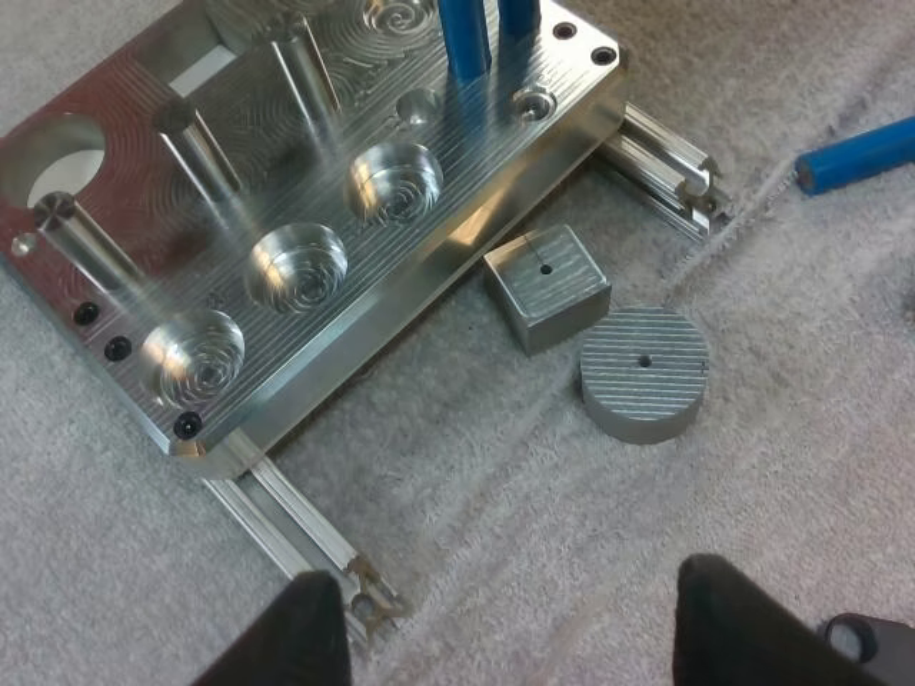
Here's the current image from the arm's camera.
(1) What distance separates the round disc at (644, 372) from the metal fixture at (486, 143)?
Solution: Around 11.2 cm.
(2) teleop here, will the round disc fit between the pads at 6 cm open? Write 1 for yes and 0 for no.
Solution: 1
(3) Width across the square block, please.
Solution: Looks like 4.4 cm.
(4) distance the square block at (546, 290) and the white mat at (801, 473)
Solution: roughly 12.3 cm
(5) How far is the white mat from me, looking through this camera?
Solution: The camera is 34.1 cm from the white mat.
